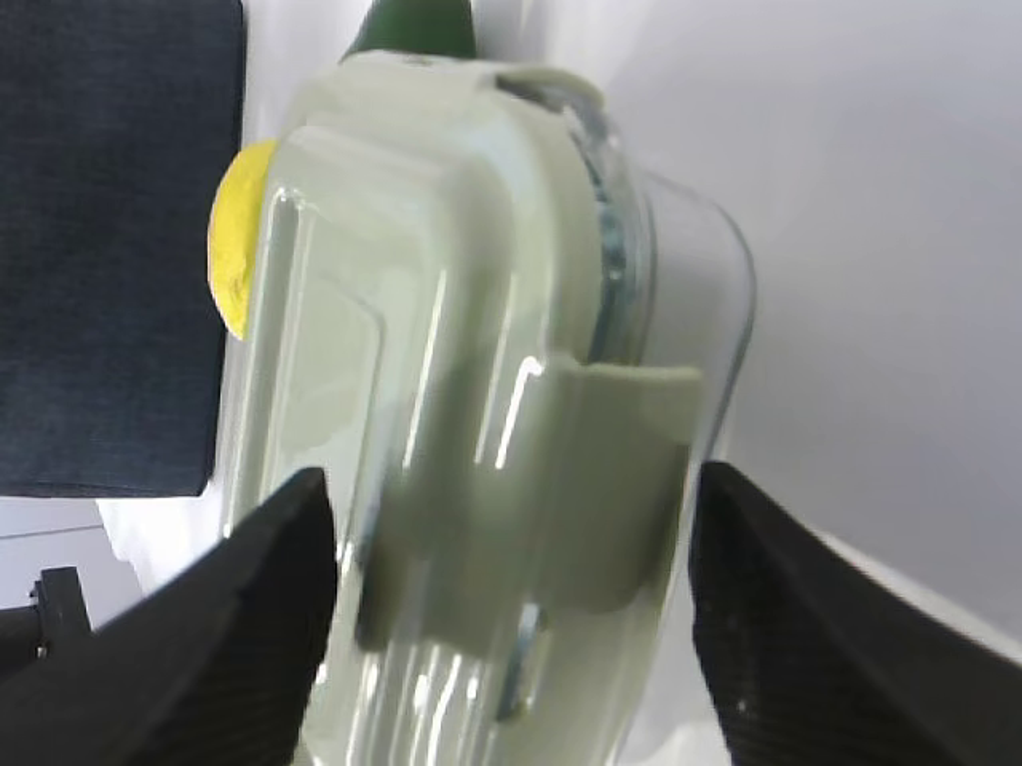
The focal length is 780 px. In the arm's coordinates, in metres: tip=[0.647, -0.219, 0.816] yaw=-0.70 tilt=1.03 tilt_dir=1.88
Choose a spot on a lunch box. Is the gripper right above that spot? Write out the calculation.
Lunch box: at (479, 447)
Going straight down, the gripper lands at: (507, 518)
Offset right in the picture ≈ 0.010 m (measured in the arm's xy plane; from this camera angle, the point appears left of the landing spot)
Offset up in the picture ≈ 0.011 m
Picture right, in the arm's axes = (cos(yaw), sin(yaw)) = (cos(-0.70), sin(-0.70)) = (0.765, -0.644)
Picture up, in the arm's axes = (-sin(yaw), cos(yaw)) = (0.644, 0.765)
Move = offset right × picture right + offset up × picture up = 0.010 × (0.765, -0.644) + 0.011 × (0.644, 0.765) = (0.015, 0.002) m
Target = tip + move = (0.647, -0.219) + (0.015, 0.002) = (0.662, -0.217) m
Distance to move = √(0.015² + 0.002²) = 0.015 m
Lined up (within 0.02 m)? 0.015 < 0.02, so yes
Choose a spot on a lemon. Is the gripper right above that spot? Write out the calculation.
Lemon: at (240, 240)
Going straight down, the gripper lands at: (507, 518)
Offset right in the picture ≈ -0.136 m
Offset up in the picture ≈ 0.065 m
Picture right, in the arm's axes = (cos(yaw), sin(yaw)) = (cos(-0.70), sin(-0.70)) = (0.765, -0.644)
Picture up, in the arm's axes = (-sin(yaw), cos(yaw)) = (0.644, 0.765)
Move = offset right × picture right + offset up × picture up = -0.136 × (0.765, -0.644) + 0.065 × (0.644, 0.765) = (-0.062, 0.137) m
Target = tip + move = (0.647, -0.219) + (-0.062, 0.137) = (0.585, -0.082) m
Distance to move = √((-0.062)² + 0.137²) = 0.150 m
Lined up (within 0.02 m)? 0.150 ≥ 0.02, so no
